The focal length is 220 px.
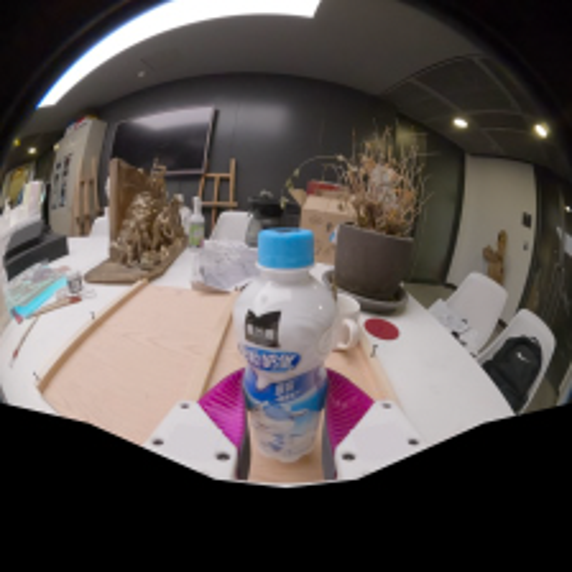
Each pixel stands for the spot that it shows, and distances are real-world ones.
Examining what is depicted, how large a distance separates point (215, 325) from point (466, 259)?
421.9 centimetres

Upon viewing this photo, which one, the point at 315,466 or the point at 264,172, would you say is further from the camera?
the point at 264,172

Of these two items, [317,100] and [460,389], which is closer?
[460,389]

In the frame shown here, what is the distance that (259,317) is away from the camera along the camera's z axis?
0.10 metres

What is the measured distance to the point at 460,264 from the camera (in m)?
3.12

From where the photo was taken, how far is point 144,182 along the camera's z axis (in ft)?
2.32

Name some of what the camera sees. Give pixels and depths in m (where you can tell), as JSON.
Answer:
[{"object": "water bottle", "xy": [284, 346]}, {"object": "red-lidded container", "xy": [381, 330], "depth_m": 0.478}, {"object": "bench", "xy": [141, 346], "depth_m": 0.321}]

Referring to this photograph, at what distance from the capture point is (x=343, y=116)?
7.041ft

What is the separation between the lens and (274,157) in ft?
7.49

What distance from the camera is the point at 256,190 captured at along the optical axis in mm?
2409

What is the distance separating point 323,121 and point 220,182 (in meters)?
1.47

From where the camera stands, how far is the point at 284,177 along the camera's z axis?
7.846ft

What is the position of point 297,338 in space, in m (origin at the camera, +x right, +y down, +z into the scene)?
(0.004, 0.024, 0.097)

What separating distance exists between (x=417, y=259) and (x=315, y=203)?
303.8 centimetres

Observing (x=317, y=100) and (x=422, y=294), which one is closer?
(x=317, y=100)

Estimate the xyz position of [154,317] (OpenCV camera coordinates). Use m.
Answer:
(-0.280, 0.070, 0.407)

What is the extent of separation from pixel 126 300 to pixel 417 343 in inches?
27.42

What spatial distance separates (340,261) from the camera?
23.50 inches
